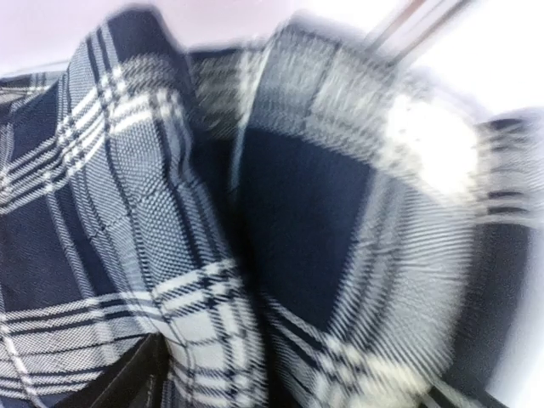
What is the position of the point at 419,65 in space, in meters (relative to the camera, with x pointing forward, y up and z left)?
(0.190, 0.107, -0.121)

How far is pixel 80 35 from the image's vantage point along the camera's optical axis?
0.498 ft

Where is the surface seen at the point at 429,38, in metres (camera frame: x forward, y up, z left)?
(0.169, 0.120, -0.121)

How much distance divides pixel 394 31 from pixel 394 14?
0.050 feet

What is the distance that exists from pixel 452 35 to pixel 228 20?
6.21 inches

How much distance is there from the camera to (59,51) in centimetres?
15.8

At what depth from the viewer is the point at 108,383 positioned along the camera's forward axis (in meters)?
0.06

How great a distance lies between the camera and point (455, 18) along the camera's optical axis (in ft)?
0.46

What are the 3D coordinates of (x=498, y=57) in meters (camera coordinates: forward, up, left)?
(0.125, 0.089, -0.144)

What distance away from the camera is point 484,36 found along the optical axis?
0.426 ft

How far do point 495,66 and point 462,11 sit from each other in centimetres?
4.4

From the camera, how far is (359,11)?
0.561 ft

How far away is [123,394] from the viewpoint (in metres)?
0.06

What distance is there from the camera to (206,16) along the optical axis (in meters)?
0.17

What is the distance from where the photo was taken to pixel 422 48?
0.593 feet

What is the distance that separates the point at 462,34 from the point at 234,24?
0.523 feet
